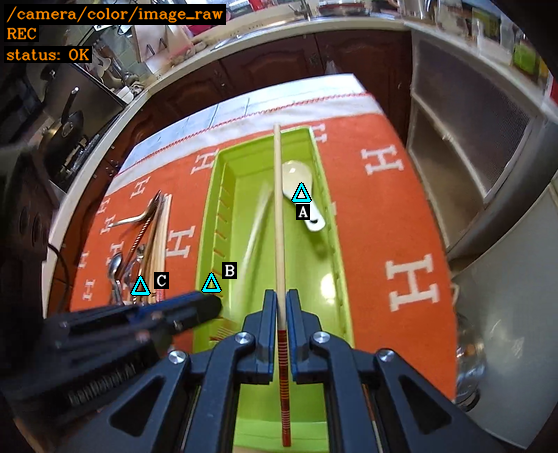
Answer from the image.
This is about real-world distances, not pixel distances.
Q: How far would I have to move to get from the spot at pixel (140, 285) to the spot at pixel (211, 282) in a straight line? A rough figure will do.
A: About 14 cm.
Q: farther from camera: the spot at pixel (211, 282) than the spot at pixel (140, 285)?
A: No.
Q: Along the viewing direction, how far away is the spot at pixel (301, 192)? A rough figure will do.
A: About 22 cm.
